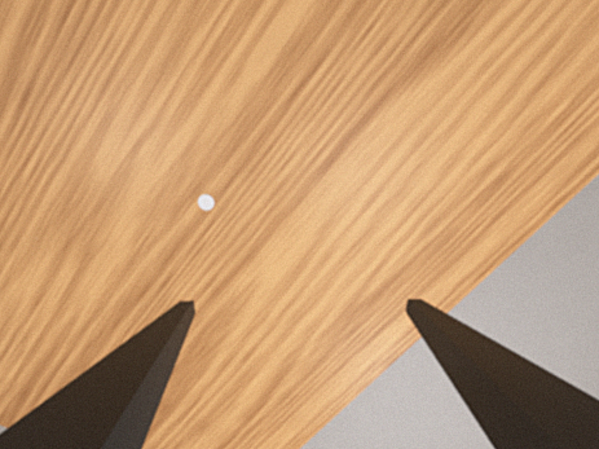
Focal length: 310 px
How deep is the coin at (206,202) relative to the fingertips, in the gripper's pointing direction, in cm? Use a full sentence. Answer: Looking down the gripper's axis, the fingertips are behind the coin at (206,202) by 27.2 centimeters.
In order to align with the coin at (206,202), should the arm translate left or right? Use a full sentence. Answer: Relative to the gripper, the coin at (206,202) is on the left.
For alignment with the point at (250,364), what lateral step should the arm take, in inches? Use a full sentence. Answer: The off-center distance of the point at (250,364) from the gripper centerline is 2.0 inches to the left.
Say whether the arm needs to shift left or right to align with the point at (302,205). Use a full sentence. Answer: Measured against the claw, the point at (302,205) lies right.
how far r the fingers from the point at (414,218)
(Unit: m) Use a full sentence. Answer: The point at (414,218) lies roughly 0.336 meters from the fingertips.
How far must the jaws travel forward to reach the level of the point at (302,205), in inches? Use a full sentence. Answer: The approach-axis offset between the TCP and the point at (302,205) is 11.0 inches.
